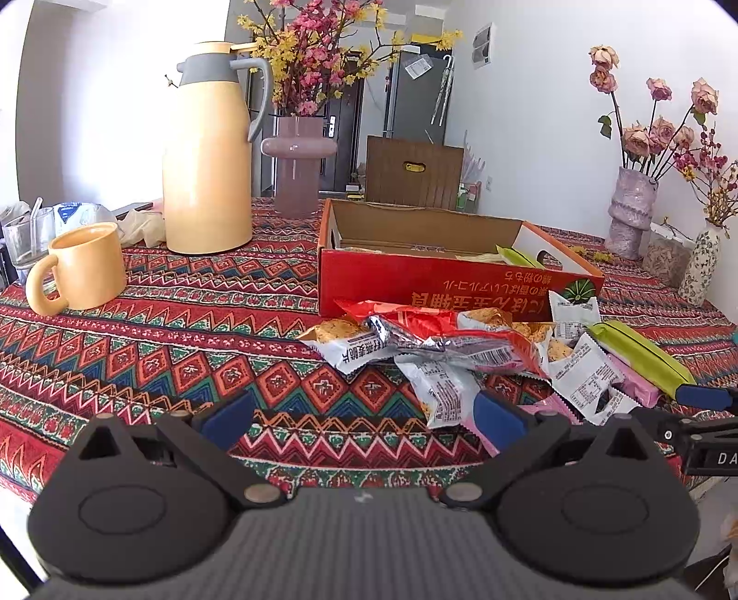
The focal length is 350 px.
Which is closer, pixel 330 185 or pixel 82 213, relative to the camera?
pixel 82 213

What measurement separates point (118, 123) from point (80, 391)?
3.235 m

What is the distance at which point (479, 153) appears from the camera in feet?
6.989

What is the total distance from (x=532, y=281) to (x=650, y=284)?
516 millimetres

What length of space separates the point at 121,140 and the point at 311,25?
2966mm

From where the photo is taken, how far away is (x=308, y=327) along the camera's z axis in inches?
12.45

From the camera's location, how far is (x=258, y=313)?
328mm

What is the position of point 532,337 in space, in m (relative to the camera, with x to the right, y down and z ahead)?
(0.148, 0.026, 0.279)

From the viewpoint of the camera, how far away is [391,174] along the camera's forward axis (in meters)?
1.306

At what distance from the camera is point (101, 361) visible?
0.230m

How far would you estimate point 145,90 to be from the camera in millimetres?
2038

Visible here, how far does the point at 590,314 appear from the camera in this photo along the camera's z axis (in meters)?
0.321

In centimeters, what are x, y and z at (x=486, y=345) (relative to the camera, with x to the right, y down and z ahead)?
(7.3, 2.3, 19.9)

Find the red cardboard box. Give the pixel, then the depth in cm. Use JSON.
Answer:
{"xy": [443, 281], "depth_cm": 31.7}

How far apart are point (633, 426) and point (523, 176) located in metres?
1.814

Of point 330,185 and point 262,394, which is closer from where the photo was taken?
point 262,394

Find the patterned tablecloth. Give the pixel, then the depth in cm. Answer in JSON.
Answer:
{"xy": [184, 351], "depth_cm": 26.2}

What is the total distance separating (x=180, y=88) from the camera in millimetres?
352
